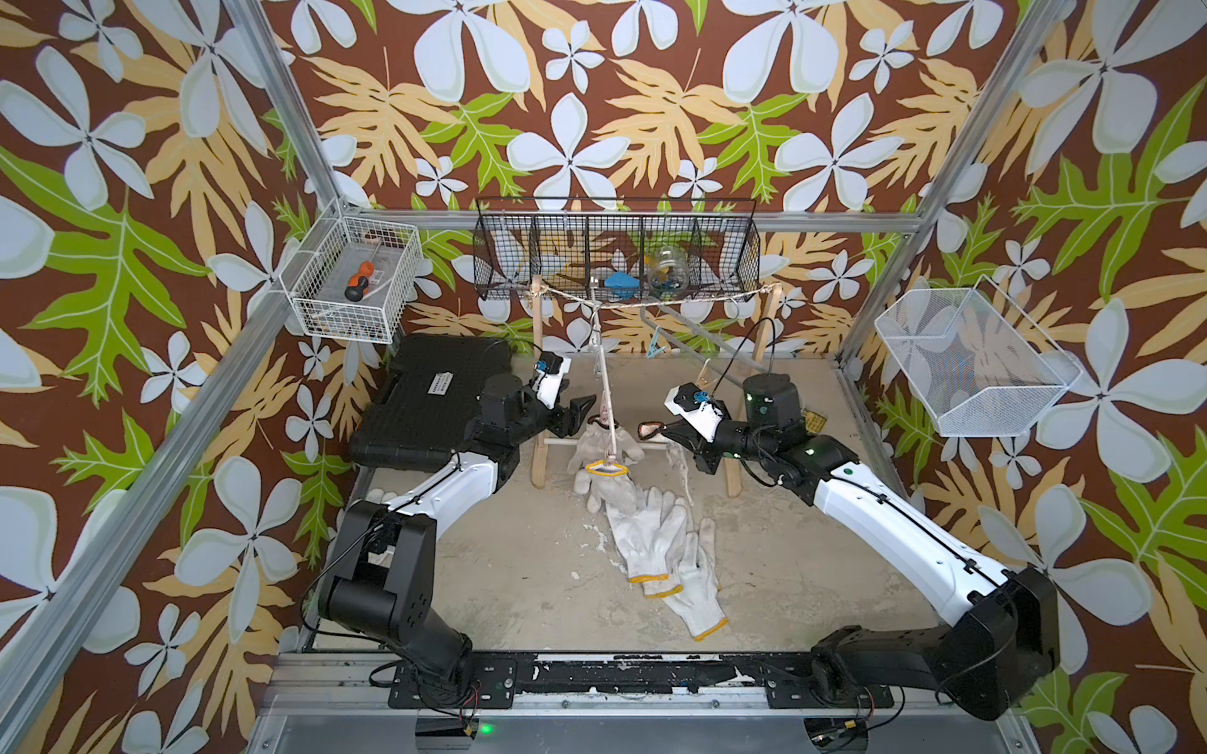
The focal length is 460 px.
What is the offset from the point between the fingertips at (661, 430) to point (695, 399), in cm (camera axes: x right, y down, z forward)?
3.1, -5.1, -12.3
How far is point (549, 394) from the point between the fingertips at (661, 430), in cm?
19.6
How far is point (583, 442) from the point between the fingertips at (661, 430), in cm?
20.1
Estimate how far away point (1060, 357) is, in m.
0.671
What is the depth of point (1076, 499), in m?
0.648
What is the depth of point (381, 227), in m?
0.929
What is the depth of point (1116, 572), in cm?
58.9
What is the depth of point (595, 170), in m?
0.888
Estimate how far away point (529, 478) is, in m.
0.994
